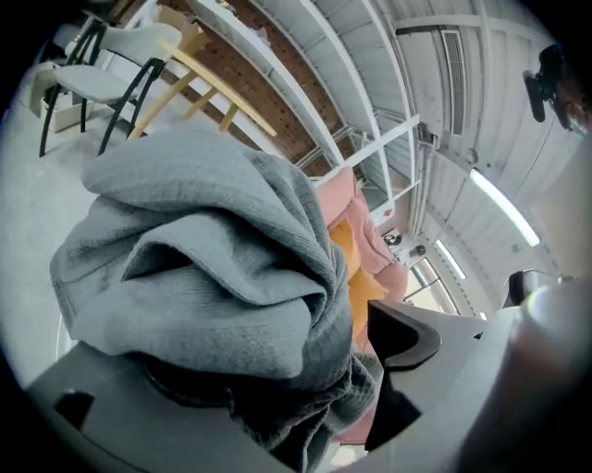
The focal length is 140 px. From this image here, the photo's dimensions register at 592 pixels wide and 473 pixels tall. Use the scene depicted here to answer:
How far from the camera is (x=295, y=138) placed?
57.13 inches

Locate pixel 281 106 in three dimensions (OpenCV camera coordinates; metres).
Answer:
(-0.174, -1.359, 1.147)

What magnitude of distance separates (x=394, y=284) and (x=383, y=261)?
11.8cm

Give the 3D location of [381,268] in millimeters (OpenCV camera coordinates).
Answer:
(397, 155, 600)

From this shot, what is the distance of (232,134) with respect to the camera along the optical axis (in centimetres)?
117.8

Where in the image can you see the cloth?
[214,278]

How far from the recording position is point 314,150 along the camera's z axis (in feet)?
5.094

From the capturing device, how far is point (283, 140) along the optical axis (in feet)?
4.731

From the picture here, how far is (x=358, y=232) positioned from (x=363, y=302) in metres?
0.267

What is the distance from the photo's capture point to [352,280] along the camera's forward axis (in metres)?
0.470

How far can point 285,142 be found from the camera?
1.462 metres

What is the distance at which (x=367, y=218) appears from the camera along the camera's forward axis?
545 millimetres

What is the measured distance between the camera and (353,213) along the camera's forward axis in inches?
20.91
